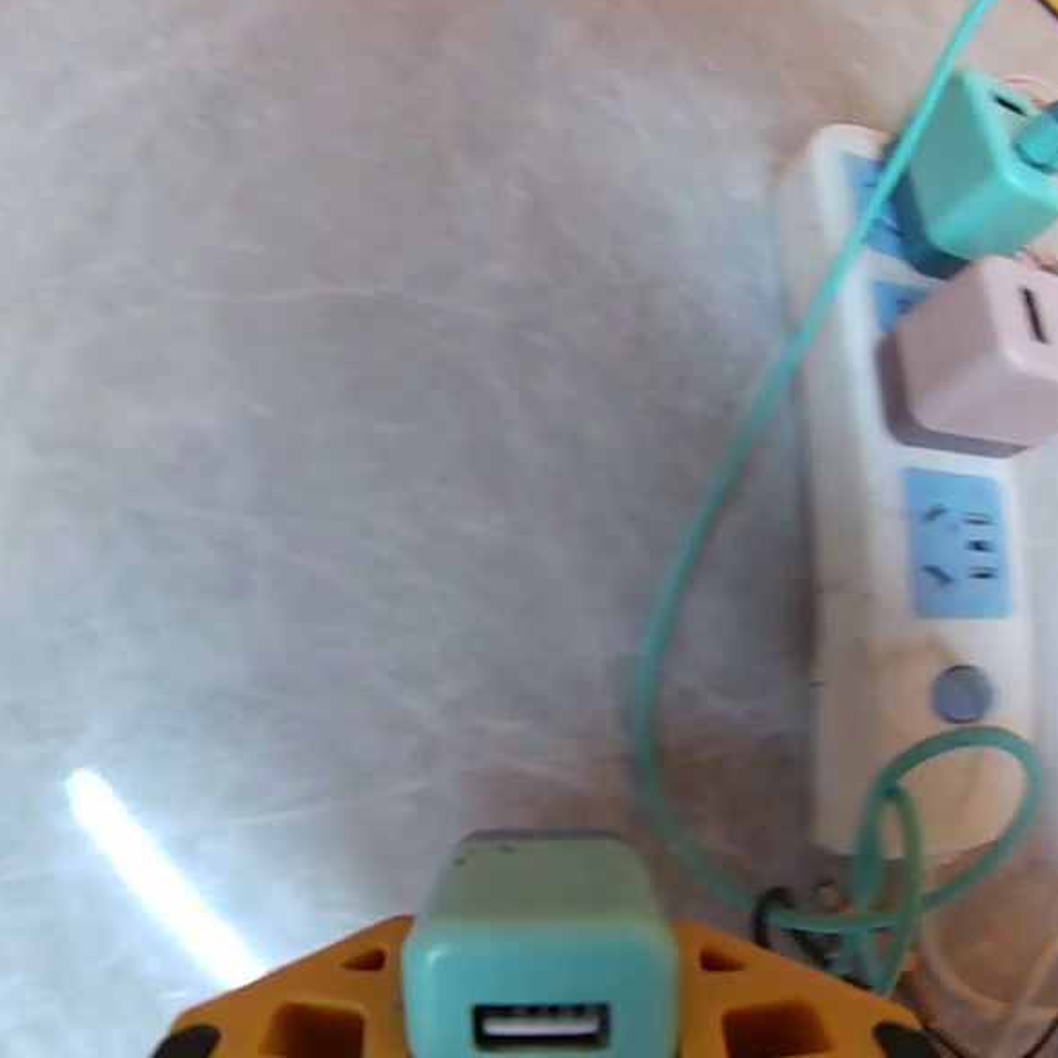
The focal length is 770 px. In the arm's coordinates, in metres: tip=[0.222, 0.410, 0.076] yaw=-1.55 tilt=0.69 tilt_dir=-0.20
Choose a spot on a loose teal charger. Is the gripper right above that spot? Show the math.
Loose teal charger: pixel (539, 944)
Going straight down, the gripper lands at: (560, 925)
Offset right in the image ≈ -0.008 m
Offset up in the image ≈ 0.008 m, after correcting for the viewing angle (in raw pixels, the point is below the landing spot)
Image right, in the arm's axes = (cos(yaw), sin(yaw)) = (cos(-1.55), sin(-1.55)) = (0.021, -1.000)
Image up, in the arm's axes = (-sin(yaw), cos(yaw)) = (1.000, 0.021)
Move = offset right × image right + offset up × image up = -0.008 × (0.021, -1.000) + 0.008 × (1.000, 0.021) = (0.008, 0.008) m
Goal = tip + move = (0.222, 0.410) + (0.008, 0.008) = (0.230, 0.418) m
Length of the move = √(0.008² + 0.008²) = 0.011 m
Lined up (within 0.02 m)? 0.011 < 0.02, so yes
